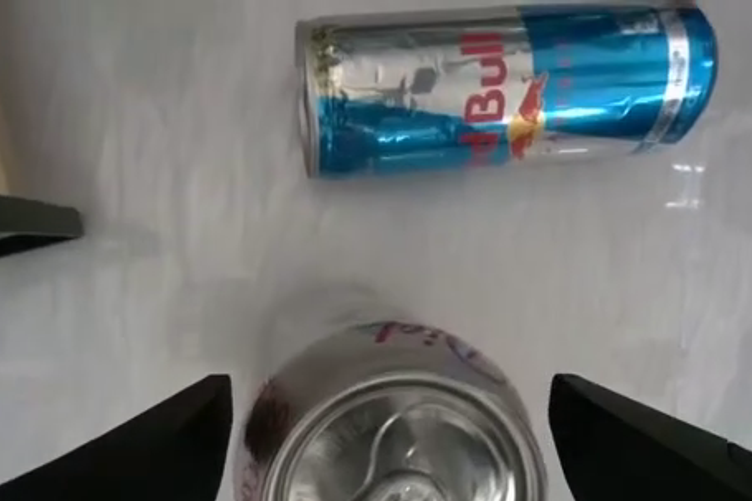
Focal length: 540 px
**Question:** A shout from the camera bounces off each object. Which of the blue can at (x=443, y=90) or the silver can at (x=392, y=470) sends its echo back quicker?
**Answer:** The silver can.

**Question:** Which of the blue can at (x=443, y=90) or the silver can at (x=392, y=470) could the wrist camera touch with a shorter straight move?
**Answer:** The silver can.

